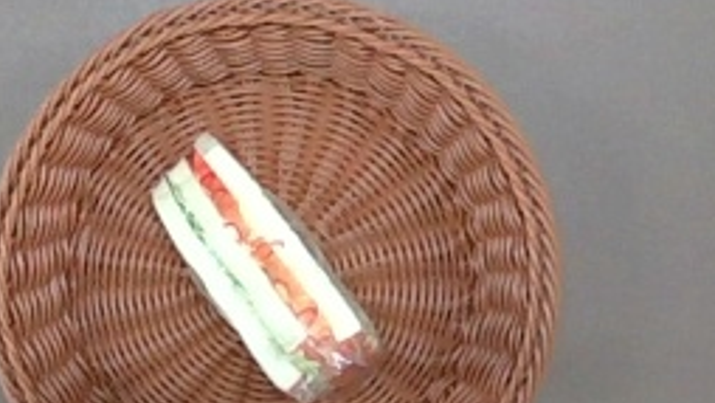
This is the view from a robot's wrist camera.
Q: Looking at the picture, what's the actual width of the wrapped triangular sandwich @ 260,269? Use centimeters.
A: approximately 5.2 centimeters
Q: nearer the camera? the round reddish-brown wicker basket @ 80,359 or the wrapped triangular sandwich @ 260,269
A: the wrapped triangular sandwich
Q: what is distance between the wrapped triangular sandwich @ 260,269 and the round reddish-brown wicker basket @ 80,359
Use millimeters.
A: approximately 143 millimeters
